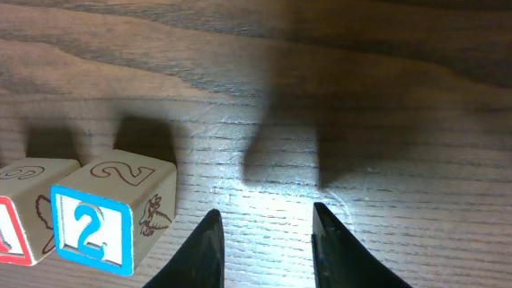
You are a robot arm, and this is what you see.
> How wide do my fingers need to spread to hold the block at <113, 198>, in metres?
0.041 m
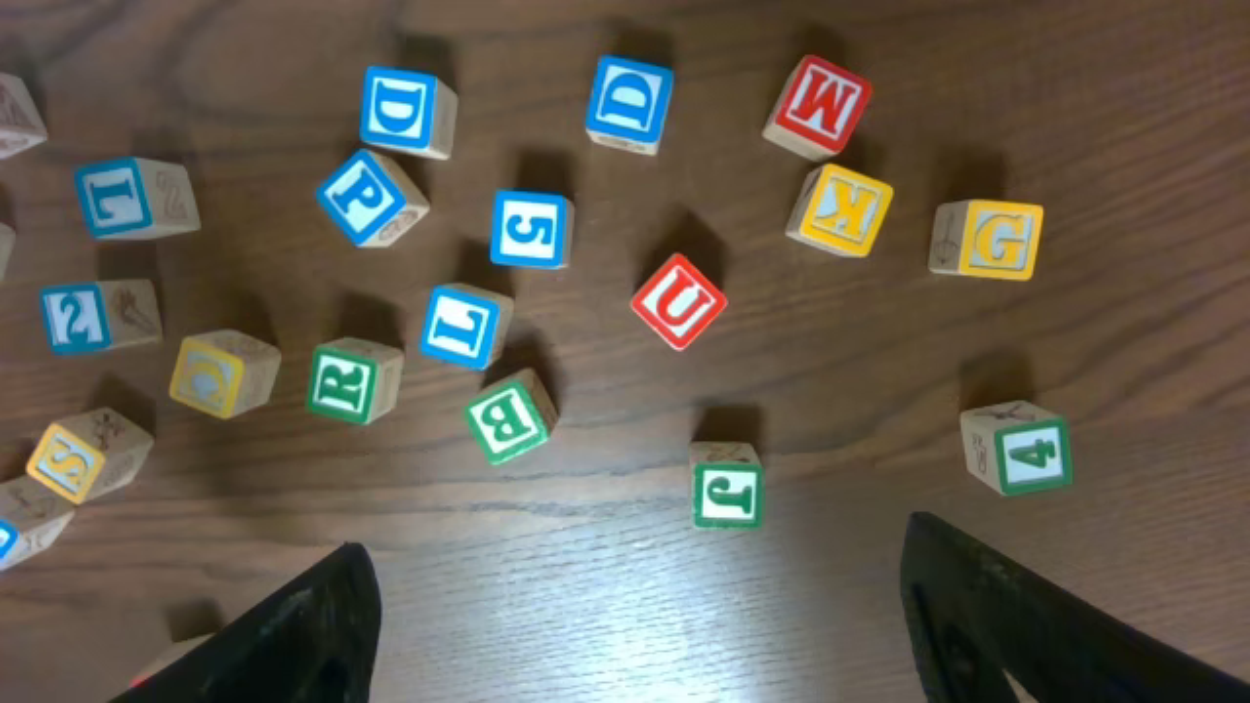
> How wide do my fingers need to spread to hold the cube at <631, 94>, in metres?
0.031 m
